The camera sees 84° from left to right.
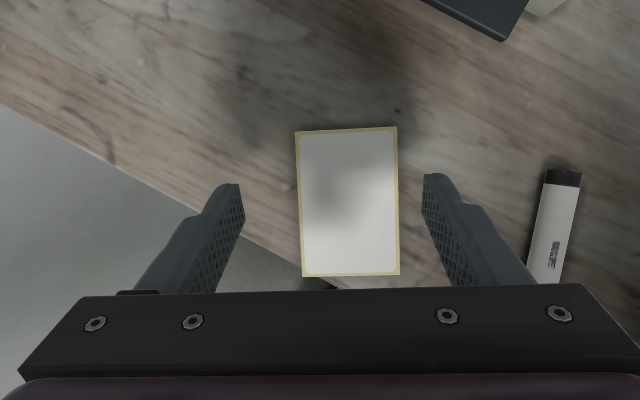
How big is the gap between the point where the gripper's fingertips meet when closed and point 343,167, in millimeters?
30

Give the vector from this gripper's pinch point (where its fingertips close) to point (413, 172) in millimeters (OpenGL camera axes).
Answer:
(51, 15, -46)

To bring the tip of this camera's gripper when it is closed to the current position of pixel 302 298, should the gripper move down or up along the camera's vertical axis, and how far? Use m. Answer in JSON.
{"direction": "down", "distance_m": 0.022}

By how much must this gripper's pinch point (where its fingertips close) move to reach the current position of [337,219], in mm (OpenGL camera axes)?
(5, -12, -28)

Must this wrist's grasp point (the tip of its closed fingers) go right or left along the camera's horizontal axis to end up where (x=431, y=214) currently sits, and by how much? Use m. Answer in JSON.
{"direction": "right", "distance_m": 0.040}

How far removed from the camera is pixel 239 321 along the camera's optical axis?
0.071m

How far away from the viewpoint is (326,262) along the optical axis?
7.67 inches

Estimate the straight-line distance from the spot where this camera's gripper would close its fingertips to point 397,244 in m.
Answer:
0.052

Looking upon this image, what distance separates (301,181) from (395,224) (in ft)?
0.183

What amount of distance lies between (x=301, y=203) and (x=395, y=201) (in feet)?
0.166

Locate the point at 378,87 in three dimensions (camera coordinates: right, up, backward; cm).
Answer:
(3.4, 6.6, -20.6)

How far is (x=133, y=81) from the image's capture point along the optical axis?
0.707 ft

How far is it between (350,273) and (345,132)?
0.251ft

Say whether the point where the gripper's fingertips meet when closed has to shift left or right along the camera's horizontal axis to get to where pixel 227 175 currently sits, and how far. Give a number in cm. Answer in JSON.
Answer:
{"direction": "left", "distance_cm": 6.2}

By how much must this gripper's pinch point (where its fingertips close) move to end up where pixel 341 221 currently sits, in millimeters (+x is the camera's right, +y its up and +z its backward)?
(7, -13, -28)

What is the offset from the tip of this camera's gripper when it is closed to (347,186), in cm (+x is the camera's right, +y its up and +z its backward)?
(1.0, 0.6, -2.6)

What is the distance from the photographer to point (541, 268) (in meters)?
0.195

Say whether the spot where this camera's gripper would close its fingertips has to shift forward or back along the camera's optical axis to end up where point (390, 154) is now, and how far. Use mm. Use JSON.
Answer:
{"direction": "forward", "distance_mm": 22}

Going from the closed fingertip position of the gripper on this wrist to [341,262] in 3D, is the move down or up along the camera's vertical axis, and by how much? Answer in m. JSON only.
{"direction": "down", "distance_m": 0.036}

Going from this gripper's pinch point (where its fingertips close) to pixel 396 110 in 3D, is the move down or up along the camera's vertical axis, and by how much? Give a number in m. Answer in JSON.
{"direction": "up", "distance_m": 0.051}
